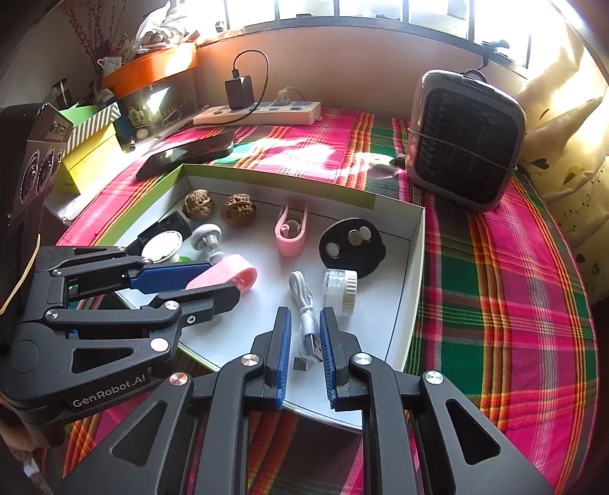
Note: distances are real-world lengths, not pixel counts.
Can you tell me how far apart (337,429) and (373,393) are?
0.065 metres

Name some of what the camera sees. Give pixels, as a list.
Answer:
- coiled white USB cable (306, 318)

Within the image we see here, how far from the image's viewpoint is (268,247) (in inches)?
7.08

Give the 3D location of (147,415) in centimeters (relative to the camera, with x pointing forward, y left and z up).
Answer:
(4.6, 4.7, -4.8)

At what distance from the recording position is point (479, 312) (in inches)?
5.26

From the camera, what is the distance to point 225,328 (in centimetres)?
13.9

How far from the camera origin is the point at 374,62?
335mm

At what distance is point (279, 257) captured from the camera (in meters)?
0.173

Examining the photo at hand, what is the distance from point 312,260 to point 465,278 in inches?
4.89

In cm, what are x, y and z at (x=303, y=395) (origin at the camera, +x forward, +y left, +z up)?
(11.2, 0.0, -7.6)

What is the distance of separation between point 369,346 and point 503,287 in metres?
0.135

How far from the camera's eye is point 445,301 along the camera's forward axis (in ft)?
0.470

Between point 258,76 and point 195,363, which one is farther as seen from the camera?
point 258,76

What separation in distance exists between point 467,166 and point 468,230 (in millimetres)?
62

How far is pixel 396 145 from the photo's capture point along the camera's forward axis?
29.9cm

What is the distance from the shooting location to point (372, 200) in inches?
6.54

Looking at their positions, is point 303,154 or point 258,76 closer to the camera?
point 303,154

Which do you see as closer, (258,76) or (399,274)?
(399,274)
